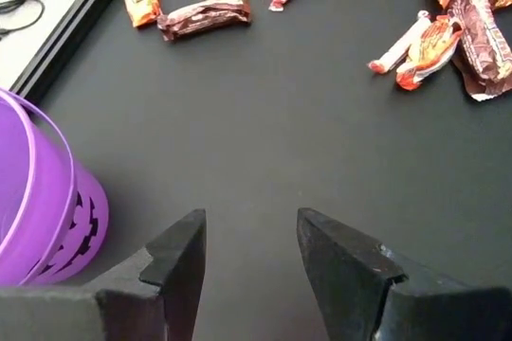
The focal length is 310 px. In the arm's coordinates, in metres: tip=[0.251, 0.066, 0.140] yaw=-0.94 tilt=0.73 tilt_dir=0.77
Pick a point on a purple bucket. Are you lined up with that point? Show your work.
Purple bucket: at (3, 190)
Going straight down, the gripper lands at: (258, 263)
Offset right in the image: about -0.222 m
Offset up in the image: about 0.063 m
Image right, in the arm's axes = (cos(yaw), sin(yaw)) = (cos(-0.94), sin(-0.94)) = (0.590, -0.808)
Image up, in the arm's axes = (-sin(yaw), cos(yaw)) = (0.808, 0.590)
Move = offset right * image right + offset up * image up = -0.222 * (0.590, -0.808) + 0.063 * (0.808, 0.590) = (-0.080, 0.217) m
New position = tip + move = (0.251, 0.066) + (-0.080, 0.217) = (0.171, 0.283) m
Distance to move = sqrt((-0.080)^2 + 0.217^2) = 0.231 m
Lined up (within 0.02 m)? 0.231 >= 0.02, so no
